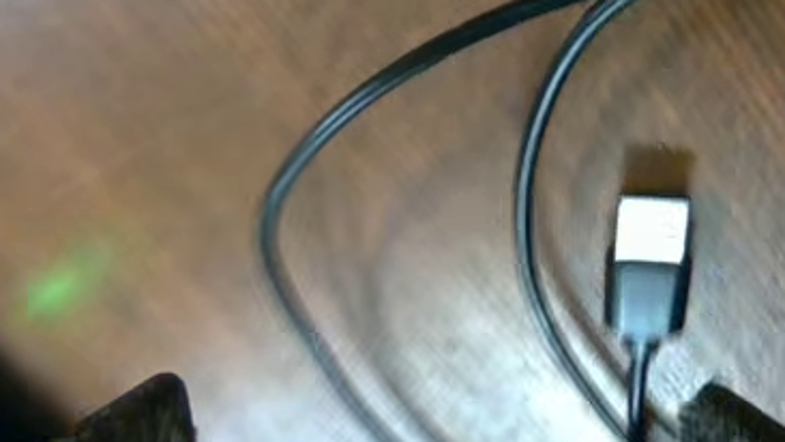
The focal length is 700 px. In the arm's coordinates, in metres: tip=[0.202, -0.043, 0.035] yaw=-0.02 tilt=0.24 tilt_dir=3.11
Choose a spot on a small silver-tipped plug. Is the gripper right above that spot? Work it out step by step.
Small silver-tipped plug: at (650, 260)
Where the gripper would land: (506, 242)
Offset right in the picture ≈ 0.026 m
Offset up in the picture ≈ 0.006 m, ignoring height (the point only appears below the landing spot because of the viewpoint)
Picture right, in the arm's axes = (cos(yaw), sin(yaw)) = (cos(-0.02), sin(-0.02)) = (1.000, -0.020)
Picture up, in the arm's axes = (-sin(yaw), cos(yaw)) = (0.020, 1.000)
Move = offset right × picture right + offset up × picture up = 0.026 × (1.000, -0.020) + 0.006 × (0.020, 1.000) = (0.026, 0.005) m
Goal = tip + move = (0.202, -0.043) + (0.026, 0.005) = (0.228, -0.038) m
Distance to move = √(0.026² + 0.005²) = 0.026 m
Lined up (within 0.02 m)? 0.026 ≥ 0.02, so no
